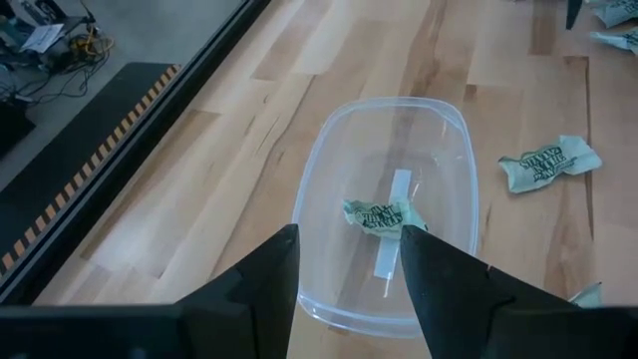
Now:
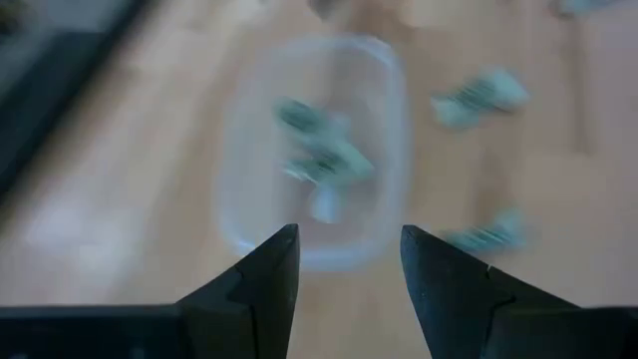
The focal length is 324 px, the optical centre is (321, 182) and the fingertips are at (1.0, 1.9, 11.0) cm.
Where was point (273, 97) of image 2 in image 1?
[340, 151]
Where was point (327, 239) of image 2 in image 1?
[388, 301]
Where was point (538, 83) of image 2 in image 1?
[613, 149]
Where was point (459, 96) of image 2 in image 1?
[524, 159]
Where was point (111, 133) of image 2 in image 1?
[185, 172]
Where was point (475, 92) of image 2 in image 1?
[541, 156]
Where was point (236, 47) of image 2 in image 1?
[307, 99]
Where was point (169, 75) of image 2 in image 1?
[242, 122]
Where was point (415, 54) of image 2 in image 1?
[478, 118]
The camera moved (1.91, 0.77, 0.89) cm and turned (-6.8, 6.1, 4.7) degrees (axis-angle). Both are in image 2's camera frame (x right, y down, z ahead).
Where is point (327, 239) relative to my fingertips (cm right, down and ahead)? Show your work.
Same point in image 1: (388, 301)
Lens distortion: small
Without the rotation = (388, 301) rotated by (6.8, -6.1, -4.7) degrees = (358, 253)
Disparity in x = 358 − 327 = 31 px
Pixels from centre = 358 − 321 = 37 px
Depth = (focal length × move right − pixels from centre × move ahead) / disparity = (324 × 1.91 − 37 × 0.89) / 31 = (618.84 − 32.93) / 31 = 585.91 / 31 = 18.9 cm
Right of the camera = (x − centre x) × depth / focal length = (327 − 321) × 18.9 / 324 = 0.3 cm
Down from the camera = (y − centre y) × depth / focal length = (239 − 182) × 18.9 / 324 = 3.3 cm
Offset = (right, down, depth) − fingertips = (0.3, 3.3, 18.9) − (1.0, 1.9, 11.0) = (-0.7, 1.4, 7.9) cm
Would the fingertips close on that exact spot? no
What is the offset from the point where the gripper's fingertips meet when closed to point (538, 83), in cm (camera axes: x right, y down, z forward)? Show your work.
Same point in image 1: (613, 149)
Lens distortion: small
Without the rotation = (613, 149) rotated by (6.8, -6.1, -4.7) degrees = (556, 93)
Disparity in x = 556 − 538 = 18 px
Pixels from centre = 556 − 321 = 235 px
Depth = (focal length × move right − pixels from centre × move ahead) / disparity = (324 × 1.91 − 235 × 0.89) / 18 = (618.84 − 209.15) / 18 = 409.69 / 18 = 22.8 cm
Right of the camera ≈ 15.5 cm
Down from the camera ≈ -7.1 cm
Offset = (right, down, depth) − fingertips = (15.5, -7.1, 22.8) − (1.0, 1.9, 11.0) = (14.5, -9.0, 11.8) cm
Would the fingertips close on that exact spot? no
